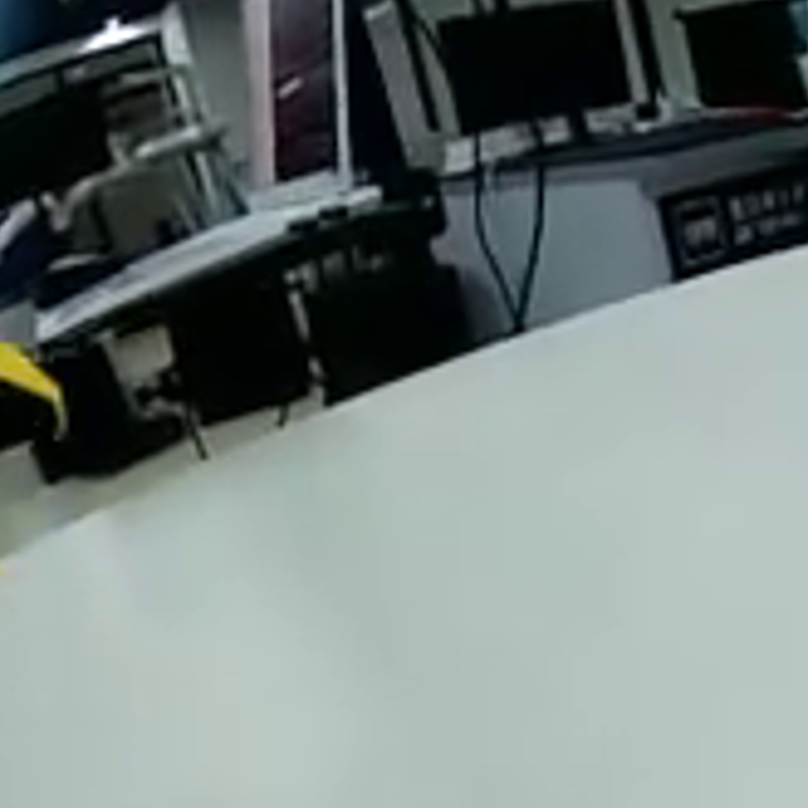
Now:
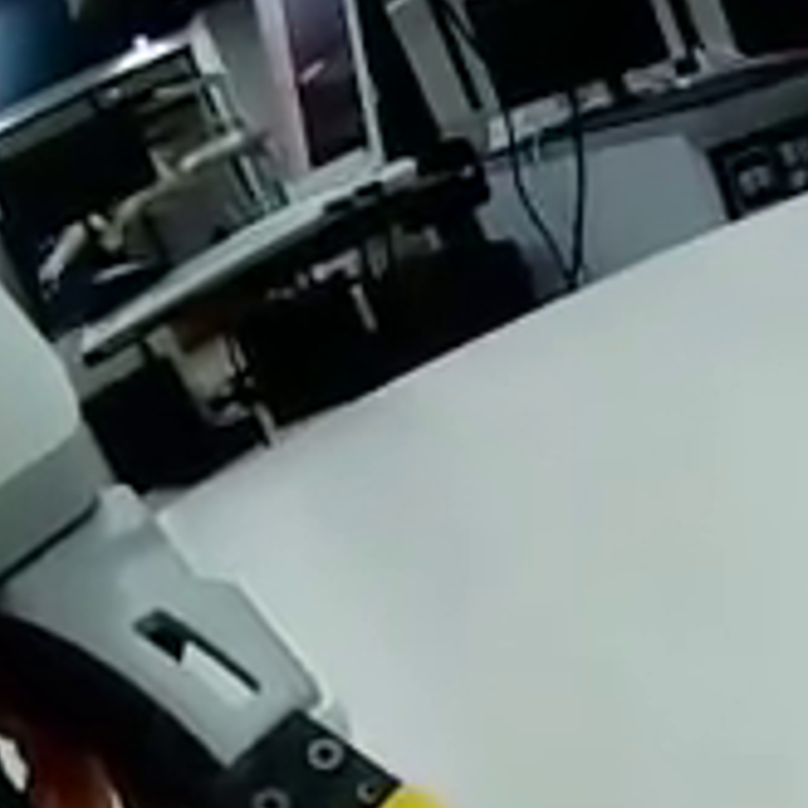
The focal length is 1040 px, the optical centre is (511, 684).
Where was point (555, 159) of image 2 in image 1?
[509, 190]
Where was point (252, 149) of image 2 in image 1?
[208, 145]
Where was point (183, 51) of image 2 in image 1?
[153, 38]
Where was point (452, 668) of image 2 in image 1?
[393, 686]
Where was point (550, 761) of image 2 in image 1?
[486, 781]
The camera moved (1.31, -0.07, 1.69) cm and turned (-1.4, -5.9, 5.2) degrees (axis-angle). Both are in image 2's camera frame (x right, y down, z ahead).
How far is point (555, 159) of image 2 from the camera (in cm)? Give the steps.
In image 1: (509, 190)
Lens distortion: too large to triangulate
Estimated depth ~ 217.7 cm
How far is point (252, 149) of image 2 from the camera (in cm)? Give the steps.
In image 1: (208, 145)
Lens distortion: too large to triangulate
Estimated depth ~ 371.3 cm
